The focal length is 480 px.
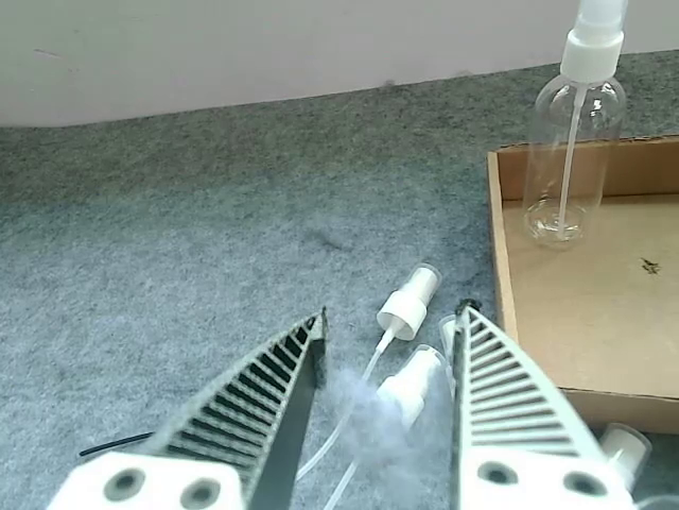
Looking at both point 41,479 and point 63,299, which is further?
point 63,299

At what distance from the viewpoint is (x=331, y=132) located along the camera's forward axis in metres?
0.403

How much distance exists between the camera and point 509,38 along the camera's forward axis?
395 millimetres

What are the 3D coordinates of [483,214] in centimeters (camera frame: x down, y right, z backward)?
(-2.7, 9.4, -31.1)

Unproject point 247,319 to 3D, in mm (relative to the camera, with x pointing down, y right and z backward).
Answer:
(39, -55, -291)

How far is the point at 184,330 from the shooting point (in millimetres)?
294

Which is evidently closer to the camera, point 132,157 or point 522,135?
point 522,135

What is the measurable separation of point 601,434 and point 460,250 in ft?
0.411

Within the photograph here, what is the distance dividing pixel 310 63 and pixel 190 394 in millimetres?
300

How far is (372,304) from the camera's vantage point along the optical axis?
0.281 metres

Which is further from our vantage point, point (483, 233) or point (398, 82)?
point (398, 82)

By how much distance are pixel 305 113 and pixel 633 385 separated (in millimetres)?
325

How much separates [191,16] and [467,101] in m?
0.241

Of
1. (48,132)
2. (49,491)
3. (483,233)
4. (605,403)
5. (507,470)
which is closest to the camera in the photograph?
(507,470)

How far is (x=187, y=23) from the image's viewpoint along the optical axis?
0.409 meters

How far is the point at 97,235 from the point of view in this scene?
0.371 metres

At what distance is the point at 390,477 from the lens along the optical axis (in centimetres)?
21.7

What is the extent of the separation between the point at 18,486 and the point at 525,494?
0.908 ft

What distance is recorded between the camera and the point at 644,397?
184mm

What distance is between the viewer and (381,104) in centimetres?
41.6

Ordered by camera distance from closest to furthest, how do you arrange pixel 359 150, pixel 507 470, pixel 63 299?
pixel 507 470 → pixel 63 299 → pixel 359 150

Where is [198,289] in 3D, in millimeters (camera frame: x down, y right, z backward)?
(23, -92, -315)

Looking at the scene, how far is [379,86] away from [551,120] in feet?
0.756
